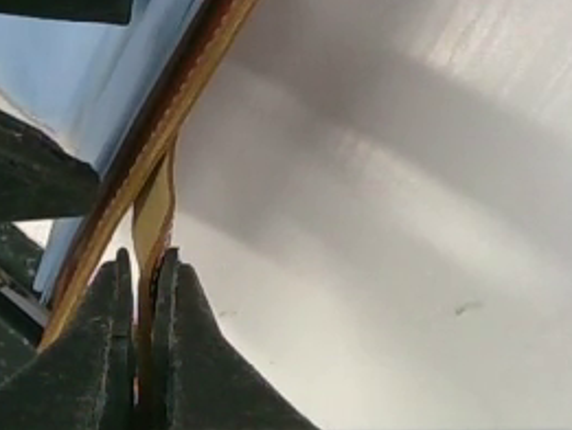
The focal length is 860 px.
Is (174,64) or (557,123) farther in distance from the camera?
(557,123)

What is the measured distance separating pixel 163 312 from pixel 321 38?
0.108 meters

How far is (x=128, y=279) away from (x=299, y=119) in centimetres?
9.3

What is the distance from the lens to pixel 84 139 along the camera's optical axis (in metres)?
0.214

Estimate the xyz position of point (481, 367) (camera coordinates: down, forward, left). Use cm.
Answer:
(3.6, 21.4, -4.6)

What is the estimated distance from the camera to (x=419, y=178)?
0.206m

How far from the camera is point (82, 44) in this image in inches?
8.64

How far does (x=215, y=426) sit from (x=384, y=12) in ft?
0.449

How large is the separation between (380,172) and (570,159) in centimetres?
4.3

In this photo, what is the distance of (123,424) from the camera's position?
82 millimetres

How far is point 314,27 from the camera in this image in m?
0.205

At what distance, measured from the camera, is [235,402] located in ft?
0.282

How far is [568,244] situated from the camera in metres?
0.196

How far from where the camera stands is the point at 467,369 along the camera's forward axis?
21.6 cm

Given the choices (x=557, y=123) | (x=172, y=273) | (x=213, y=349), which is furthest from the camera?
(x=557, y=123)

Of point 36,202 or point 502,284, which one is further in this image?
point 502,284

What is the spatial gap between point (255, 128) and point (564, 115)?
7.3cm

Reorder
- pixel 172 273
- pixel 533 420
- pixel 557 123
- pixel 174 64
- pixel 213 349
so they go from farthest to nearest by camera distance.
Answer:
pixel 533 420 → pixel 557 123 → pixel 174 64 → pixel 172 273 → pixel 213 349

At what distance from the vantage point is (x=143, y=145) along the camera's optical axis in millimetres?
158

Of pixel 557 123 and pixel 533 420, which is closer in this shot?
pixel 557 123

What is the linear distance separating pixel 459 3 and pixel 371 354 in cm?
9.1

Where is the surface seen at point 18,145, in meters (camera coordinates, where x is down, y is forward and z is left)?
(-0.011, 0.138, 0.044)

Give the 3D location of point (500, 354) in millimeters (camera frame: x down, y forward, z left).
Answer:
(32, 211, -50)
